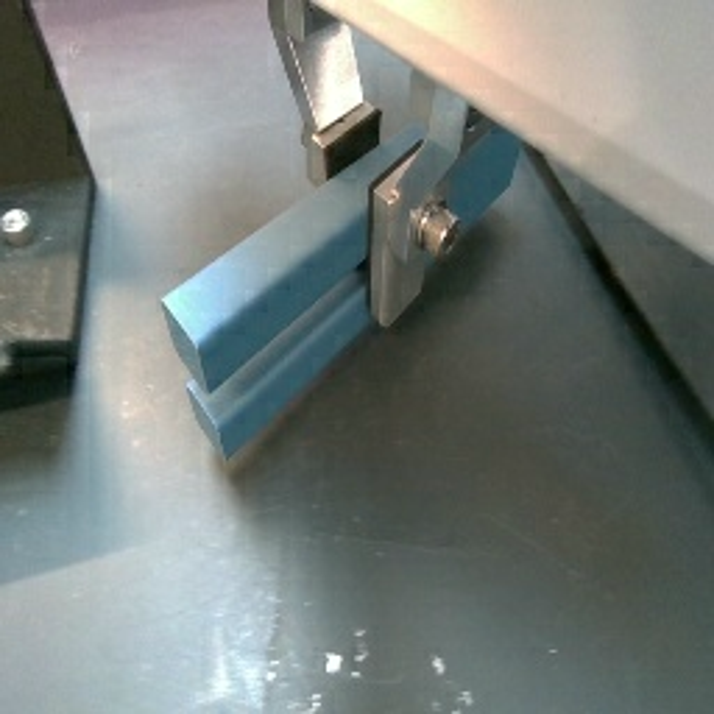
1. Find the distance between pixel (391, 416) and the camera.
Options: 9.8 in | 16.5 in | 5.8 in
5.8 in
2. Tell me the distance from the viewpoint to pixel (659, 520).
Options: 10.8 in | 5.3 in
5.3 in
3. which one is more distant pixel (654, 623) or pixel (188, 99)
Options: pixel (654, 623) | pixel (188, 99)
pixel (188, 99)
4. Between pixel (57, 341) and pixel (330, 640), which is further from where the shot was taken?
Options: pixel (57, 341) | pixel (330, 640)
pixel (57, 341)
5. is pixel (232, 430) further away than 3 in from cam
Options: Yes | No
Yes
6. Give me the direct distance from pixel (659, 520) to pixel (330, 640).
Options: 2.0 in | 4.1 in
4.1 in
